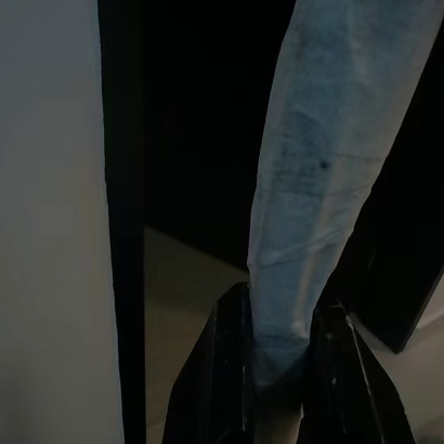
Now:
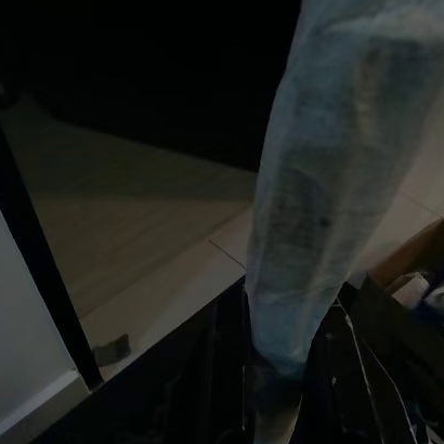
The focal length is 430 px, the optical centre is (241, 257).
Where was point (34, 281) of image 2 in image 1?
[122, 409]
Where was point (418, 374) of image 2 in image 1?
out of view
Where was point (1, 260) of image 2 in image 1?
[102, 389]
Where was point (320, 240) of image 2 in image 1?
on the gripper
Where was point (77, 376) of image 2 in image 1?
out of view
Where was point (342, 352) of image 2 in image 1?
on the gripper
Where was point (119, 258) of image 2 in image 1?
hidden
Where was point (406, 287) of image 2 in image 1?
out of view
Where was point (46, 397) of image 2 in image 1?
out of view
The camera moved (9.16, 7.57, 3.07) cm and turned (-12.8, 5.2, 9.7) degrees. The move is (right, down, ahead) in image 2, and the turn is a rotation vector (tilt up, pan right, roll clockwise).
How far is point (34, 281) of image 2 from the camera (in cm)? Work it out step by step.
In image 1: (122, 409)
Lens distortion: small
Without the rotation = (122, 409) rotated by (12.8, -5.2, -9.7) degrees = (106, 330)
Shift in x = 106 - 34 = 72 px
Pixels from centre = 106 - 241 = -135 px
Depth = (focal length × move right - pixels from centre × move ahead) / shift = (430 × 9.16 - (-135) × 3.07) / 72 = (3938.8 - (-414.45)) / 72 = 4353.25 / 72 = 60.5 cm
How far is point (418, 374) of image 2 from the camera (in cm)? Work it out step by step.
In image 1: out of view, so can't triangulate
Depth ≈ 78.0 cm
